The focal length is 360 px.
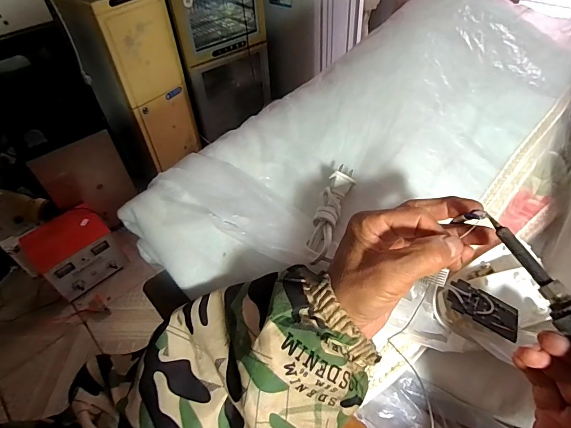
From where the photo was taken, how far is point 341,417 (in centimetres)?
26.0

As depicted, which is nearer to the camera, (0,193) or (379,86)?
(379,86)

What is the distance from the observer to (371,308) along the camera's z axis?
0.811ft

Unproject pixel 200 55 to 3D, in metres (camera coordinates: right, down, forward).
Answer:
(-0.351, -0.652, 1.463)

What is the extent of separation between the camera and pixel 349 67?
1.525 ft

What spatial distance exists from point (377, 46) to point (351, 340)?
387 millimetres

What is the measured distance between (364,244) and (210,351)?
149 mm

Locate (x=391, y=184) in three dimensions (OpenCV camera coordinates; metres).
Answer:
(0.111, -0.030, 0.378)

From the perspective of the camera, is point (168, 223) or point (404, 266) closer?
point (404, 266)

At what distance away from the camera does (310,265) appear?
12.83 inches

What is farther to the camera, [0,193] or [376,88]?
[0,193]

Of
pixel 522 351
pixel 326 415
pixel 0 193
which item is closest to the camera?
pixel 522 351

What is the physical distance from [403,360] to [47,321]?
1.347 meters

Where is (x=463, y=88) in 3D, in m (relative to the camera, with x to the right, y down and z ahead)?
(0.217, -0.154, 0.445)

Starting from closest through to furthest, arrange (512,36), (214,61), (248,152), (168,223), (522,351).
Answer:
(522,351) → (168,223) → (248,152) → (512,36) → (214,61)

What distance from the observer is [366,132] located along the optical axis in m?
0.408

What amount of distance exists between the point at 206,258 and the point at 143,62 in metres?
1.179

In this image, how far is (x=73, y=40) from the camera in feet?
3.471

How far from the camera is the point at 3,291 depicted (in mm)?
1304

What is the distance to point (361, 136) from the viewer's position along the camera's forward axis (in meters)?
0.408

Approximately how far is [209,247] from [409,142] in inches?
9.72

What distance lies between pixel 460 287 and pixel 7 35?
1165 mm

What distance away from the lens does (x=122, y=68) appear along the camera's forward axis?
1.213 metres
